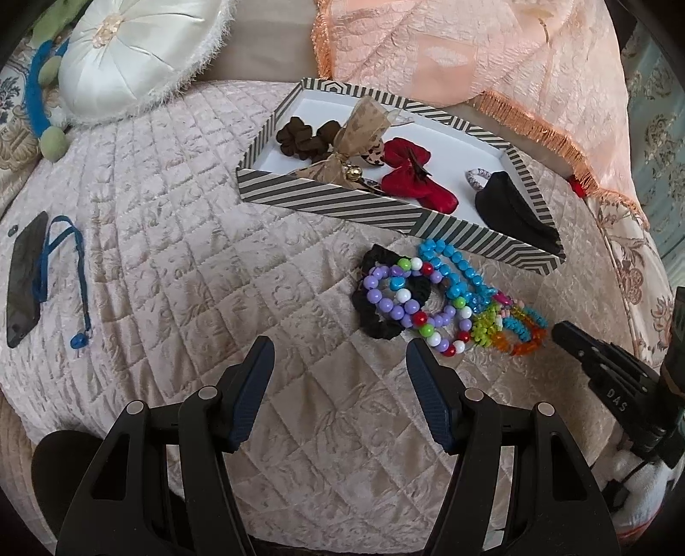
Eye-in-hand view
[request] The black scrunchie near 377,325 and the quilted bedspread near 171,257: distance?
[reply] Around 0.159m.
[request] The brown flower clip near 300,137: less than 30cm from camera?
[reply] yes
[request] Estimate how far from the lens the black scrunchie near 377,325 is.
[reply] Estimated at 0.163m.
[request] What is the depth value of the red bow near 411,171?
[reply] 0.237m.
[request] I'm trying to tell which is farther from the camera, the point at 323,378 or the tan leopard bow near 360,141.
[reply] The tan leopard bow near 360,141 is the farther one.
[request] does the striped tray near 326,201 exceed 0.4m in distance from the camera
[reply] no
